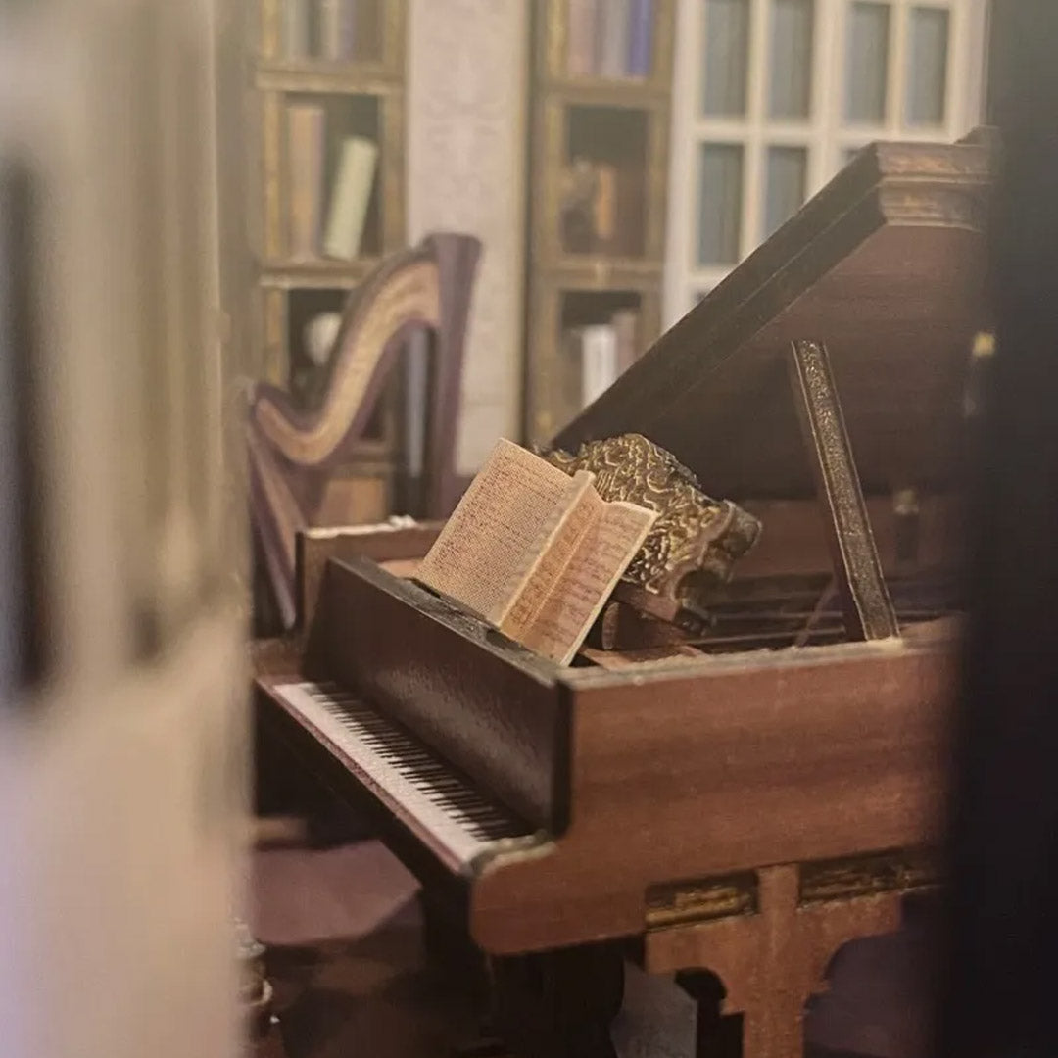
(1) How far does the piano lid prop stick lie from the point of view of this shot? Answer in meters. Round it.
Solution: about 0.23 meters
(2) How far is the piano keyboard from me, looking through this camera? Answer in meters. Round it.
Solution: about 0.23 meters
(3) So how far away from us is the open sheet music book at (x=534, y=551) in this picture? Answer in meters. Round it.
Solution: about 0.23 meters
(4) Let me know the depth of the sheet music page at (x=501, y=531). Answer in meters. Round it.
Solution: about 0.24 meters
